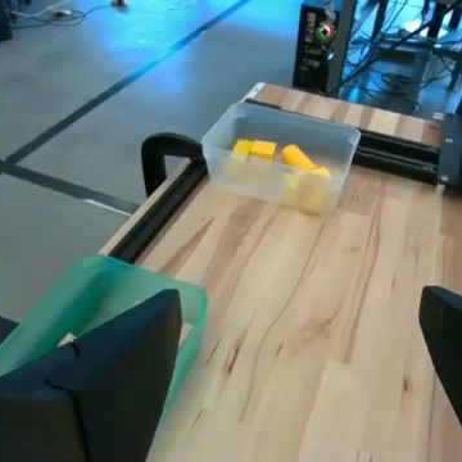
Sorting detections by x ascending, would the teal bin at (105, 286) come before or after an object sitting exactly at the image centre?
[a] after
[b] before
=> b
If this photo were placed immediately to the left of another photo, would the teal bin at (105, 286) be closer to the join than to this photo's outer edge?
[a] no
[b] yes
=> a
